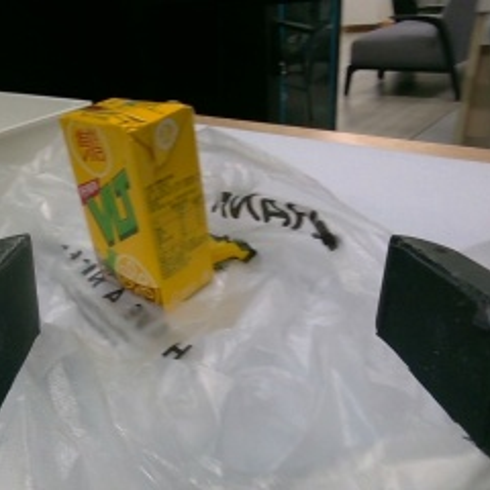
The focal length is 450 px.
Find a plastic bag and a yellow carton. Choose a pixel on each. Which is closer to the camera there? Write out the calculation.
Plastic bag: pixel (290, 405), depth ≈ 17.5 cm
Yellow carton: pixel (131, 137), depth ≈ 20.1 cm
Compare the depths: 17.5 < 20.1
Closer to the camera: plastic bag
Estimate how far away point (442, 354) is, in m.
0.083
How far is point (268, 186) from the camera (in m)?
0.267
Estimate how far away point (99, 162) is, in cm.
23.1
